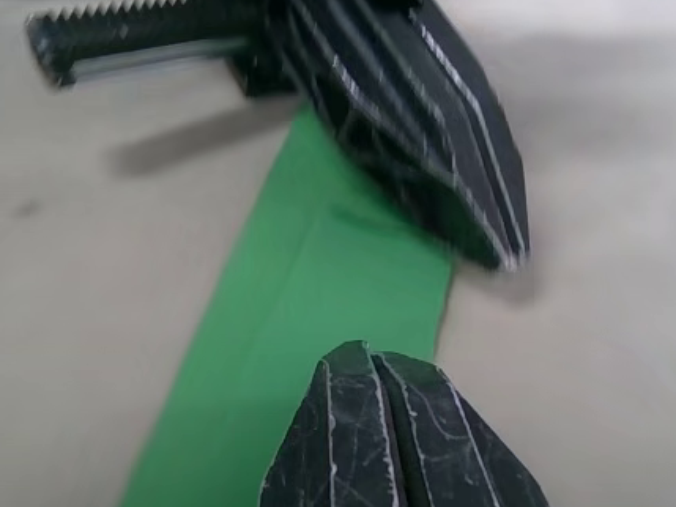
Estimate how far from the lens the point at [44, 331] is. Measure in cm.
Close to 11.6 cm.
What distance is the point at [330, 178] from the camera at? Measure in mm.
Its depth is about 144 mm.
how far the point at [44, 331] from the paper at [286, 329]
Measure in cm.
roughly 4.7 cm
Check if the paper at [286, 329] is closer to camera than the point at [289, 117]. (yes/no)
yes
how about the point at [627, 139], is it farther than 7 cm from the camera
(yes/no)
yes
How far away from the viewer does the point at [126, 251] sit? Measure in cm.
Estimated at 13.0 cm.
